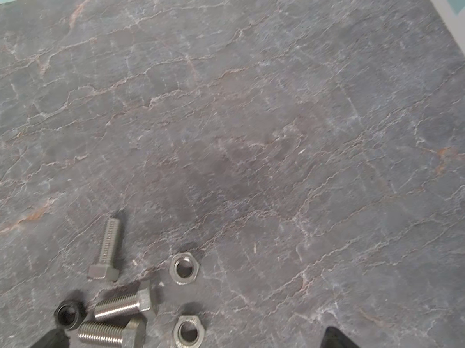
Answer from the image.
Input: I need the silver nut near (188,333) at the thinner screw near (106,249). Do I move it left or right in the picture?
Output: Left
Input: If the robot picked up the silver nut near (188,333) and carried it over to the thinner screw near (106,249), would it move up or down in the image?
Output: Up
